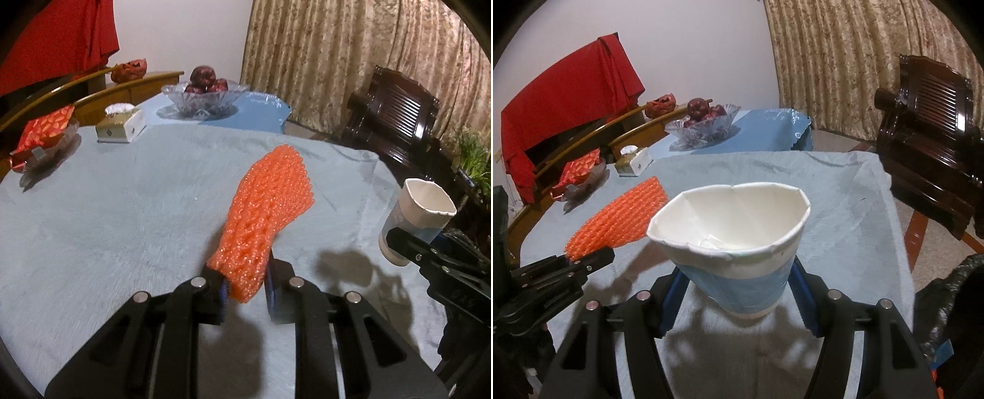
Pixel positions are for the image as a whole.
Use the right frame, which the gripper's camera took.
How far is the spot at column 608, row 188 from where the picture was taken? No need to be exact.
The spot at column 608, row 188 sits about 51 centimetres away.

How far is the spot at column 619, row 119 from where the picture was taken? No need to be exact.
The spot at column 619, row 119 sits about 92 centimetres away.

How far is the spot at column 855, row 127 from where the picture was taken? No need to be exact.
The spot at column 855, row 127 sits about 158 centimetres away.

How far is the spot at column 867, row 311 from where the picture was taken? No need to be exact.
The spot at column 867, row 311 sits about 6 centimetres away.

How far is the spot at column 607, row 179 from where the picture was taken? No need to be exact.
The spot at column 607, row 179 sits about 58 centimetres away.

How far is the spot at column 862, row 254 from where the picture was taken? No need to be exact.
The spot at column 862, row 254 sits about 17 centimetres away.

